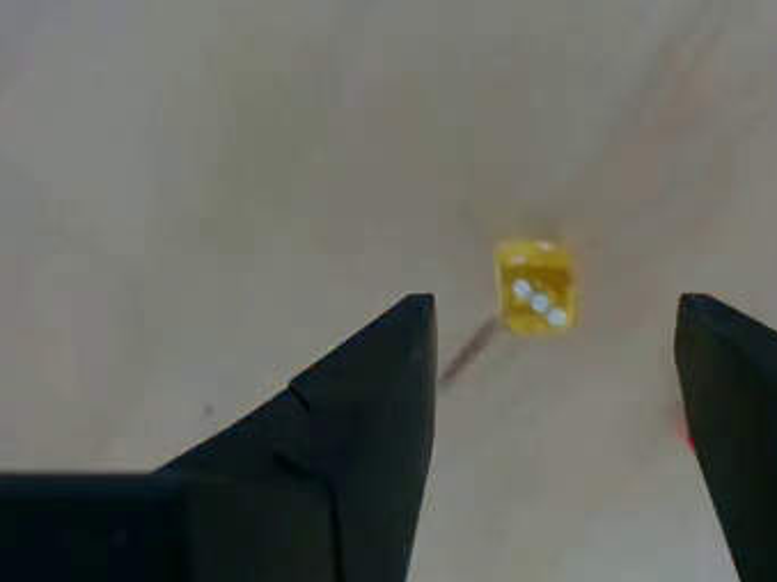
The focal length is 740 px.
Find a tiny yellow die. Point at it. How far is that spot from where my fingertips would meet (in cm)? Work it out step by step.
Where the fingertips would meet: pixel (550, 326), depth: about 11.0 cm
Tiny yellow die: pixel (532, 262), depth: about 15.4 cm
Ahead = object depth - fingertip depth = 15.4 - 11.0 = 4.4 cm
Right of the fingertips: about 0.1 cm
Down from the fingertips: about -0.6 cm
Distance = sqrt(ahead^2 + right^2 + down^2) = sqrt(4.4^2 + 0.1^2 + (-0.6)^2) = 4.4 cm
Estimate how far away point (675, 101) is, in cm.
15.5
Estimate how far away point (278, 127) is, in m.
0.156
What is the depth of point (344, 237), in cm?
16.4
